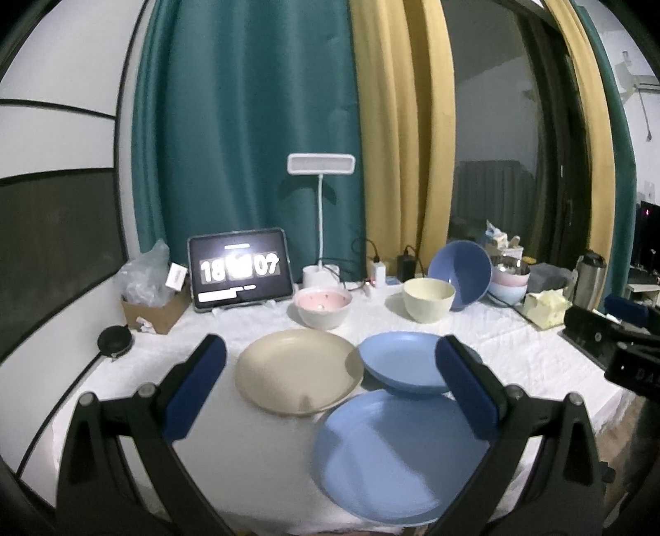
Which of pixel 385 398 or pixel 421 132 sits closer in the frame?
pixel 385 398

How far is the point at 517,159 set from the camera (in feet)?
3.244

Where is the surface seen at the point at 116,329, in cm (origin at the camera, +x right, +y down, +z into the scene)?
(-45.8, 13.5, 39.1)

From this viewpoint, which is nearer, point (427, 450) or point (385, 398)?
point (427, 450)

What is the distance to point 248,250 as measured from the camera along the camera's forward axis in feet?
1.962

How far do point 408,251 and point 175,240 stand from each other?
0.637 metres

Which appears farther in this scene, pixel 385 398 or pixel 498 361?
pixel 498 361

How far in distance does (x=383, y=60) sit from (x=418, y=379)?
67.0 cm

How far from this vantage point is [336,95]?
559 mm

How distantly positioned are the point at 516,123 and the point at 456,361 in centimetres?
149.1

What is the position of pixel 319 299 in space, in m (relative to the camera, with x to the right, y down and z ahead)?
(-0.021, 0.072, 0.561)

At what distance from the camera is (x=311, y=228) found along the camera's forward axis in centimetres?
63.8

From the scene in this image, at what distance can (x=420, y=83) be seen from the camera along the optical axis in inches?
20.44

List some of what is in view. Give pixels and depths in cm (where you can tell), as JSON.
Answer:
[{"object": "pink bowl", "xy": [324, 307]}, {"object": "beige plate", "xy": [295, 369], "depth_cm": 37.4}, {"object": "large blue plate", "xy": [396, 458], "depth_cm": 21.4}]

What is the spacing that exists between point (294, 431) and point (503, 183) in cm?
136.7

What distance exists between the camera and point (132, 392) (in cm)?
27.4

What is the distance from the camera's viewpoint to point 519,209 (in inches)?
43.69

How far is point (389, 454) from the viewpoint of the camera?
0.220 meters
